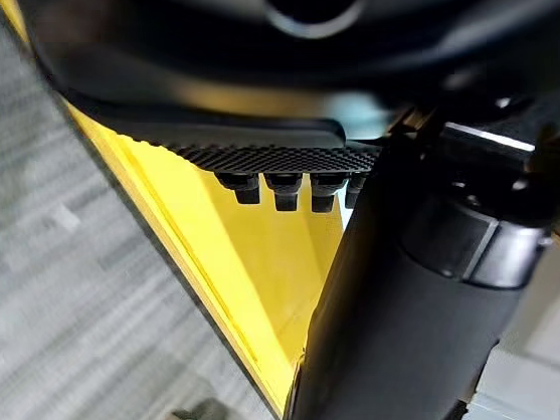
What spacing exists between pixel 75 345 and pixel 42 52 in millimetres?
646

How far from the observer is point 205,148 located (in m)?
0.075

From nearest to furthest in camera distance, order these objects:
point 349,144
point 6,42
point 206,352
point 349,144 → point 6,42 → point 206,352

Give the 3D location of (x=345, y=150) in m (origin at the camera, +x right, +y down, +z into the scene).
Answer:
(0.016, -0.015, 0.074)

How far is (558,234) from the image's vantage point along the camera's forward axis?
10.3 centimetres

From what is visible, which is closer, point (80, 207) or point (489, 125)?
point (489, 125)

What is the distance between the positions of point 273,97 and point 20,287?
1.941ft

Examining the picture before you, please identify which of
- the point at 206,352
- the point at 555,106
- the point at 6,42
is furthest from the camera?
the point at 206,352

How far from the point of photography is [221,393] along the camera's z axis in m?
0.847

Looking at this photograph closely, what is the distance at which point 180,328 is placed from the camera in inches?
27.68

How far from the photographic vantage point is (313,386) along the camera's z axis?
0.067 meters

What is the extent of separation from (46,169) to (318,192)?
1.607 feet

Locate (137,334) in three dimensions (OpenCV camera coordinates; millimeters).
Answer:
(-285, 251, 629)

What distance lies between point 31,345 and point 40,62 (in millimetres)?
620

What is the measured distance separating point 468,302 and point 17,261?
23.57 inches

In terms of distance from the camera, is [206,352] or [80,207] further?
[206,352]

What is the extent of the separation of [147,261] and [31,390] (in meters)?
0.265

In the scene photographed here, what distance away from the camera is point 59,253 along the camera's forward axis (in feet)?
1.680

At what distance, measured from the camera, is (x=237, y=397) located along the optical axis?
90.3 centimetres

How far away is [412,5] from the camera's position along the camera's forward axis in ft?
0.121

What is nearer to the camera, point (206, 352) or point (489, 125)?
point (489, 125)

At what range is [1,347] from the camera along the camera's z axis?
1.564 ft

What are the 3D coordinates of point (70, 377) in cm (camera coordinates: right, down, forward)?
(-36.7, 29.6, 55.4)
